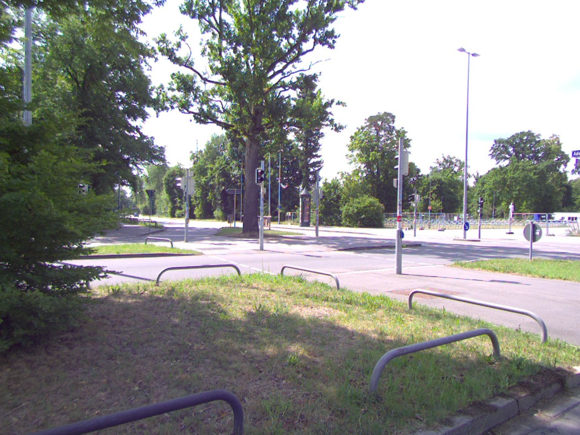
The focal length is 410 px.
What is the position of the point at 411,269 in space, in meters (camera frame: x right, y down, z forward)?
(3.21, 1.34, 11.18)

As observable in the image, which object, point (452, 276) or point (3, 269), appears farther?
point (452, 276)

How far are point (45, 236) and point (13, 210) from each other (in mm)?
378

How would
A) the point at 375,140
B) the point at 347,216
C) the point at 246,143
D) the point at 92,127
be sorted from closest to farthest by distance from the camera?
1. the point at 246,143
2. the point at 92,127
3. the point at 347,216
4. the point at 375,140

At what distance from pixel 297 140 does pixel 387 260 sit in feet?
189

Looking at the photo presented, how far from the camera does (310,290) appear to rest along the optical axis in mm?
7341

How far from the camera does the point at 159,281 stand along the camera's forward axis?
7.45 metres

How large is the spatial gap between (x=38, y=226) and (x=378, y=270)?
8.80 meters

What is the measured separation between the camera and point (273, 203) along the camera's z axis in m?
77.0

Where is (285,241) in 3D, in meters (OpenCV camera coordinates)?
(-0.22, 1.09, 19.00)

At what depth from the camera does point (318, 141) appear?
68.4m

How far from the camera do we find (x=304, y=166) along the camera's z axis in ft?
231

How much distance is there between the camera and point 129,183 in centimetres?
6629

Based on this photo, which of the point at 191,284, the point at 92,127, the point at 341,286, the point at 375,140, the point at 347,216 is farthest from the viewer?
the point at 375,140

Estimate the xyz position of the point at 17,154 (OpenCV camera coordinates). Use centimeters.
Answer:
(-306, -68, 432)

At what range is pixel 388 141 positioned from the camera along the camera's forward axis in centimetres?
8026

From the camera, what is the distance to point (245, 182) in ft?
80.3

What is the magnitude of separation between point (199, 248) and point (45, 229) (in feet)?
35.4

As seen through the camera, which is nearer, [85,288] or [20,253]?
[20,253]

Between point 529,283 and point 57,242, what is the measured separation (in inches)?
366

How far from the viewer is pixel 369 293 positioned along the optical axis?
7.33 m

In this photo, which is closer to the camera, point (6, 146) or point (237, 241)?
point (6, 146)

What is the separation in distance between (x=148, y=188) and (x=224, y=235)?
1272cm
